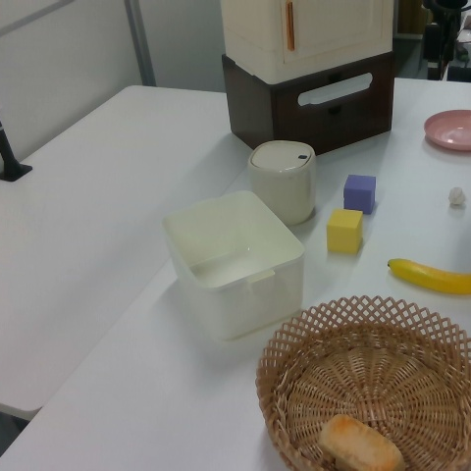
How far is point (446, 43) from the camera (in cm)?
101.0
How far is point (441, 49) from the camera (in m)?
1.010
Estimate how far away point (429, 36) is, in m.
0.984
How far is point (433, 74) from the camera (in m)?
1.035
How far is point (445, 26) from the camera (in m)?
1.003
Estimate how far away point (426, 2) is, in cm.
99.3
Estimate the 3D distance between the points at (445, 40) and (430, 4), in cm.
6.5
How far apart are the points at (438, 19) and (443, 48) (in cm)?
4.9
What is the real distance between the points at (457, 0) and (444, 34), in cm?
5.9
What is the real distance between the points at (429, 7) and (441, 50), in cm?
7.3
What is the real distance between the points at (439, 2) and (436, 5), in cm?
0.7
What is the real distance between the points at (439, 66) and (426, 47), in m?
0.049
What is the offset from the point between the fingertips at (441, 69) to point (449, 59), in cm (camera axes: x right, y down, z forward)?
2.3, -2.5, 2.6
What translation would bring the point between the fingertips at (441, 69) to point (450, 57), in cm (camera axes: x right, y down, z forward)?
2.4, -2.8, 2.3
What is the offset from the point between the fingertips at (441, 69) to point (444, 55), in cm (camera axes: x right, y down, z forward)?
1.2, -3.3, 2.6
